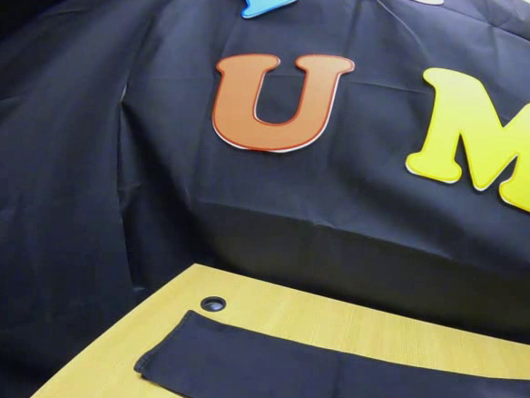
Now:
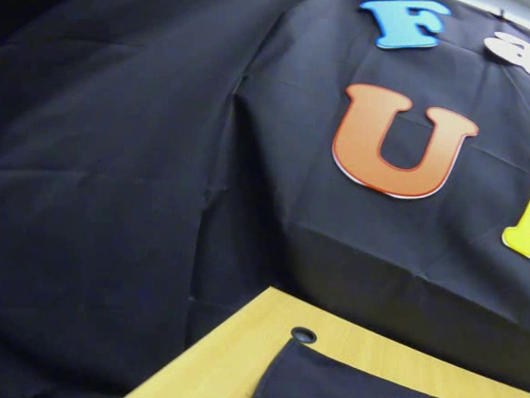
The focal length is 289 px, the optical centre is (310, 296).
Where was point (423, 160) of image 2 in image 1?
[300, 108]
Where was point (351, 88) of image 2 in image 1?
[220, 64]
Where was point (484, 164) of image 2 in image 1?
[369, 95]
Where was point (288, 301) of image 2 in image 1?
[209, 274]
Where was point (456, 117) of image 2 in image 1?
[329, 58]
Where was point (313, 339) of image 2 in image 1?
[223, 307]
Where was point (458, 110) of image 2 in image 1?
[331, 51]
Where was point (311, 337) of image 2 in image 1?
[222, 305]
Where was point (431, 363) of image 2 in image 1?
[361, 316]
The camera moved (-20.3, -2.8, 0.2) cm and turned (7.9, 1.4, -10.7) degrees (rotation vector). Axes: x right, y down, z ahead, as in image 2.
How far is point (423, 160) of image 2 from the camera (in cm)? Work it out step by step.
Match in image 1: (300, 108)
Lens distortion: too large to triangulate
Depth by eye ~ 52.6 cm
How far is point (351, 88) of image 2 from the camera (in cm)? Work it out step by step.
Match in image 1: (220, 64)
Lens distortion: too large to triangulate
Depth by eye ~ 49.9 cm
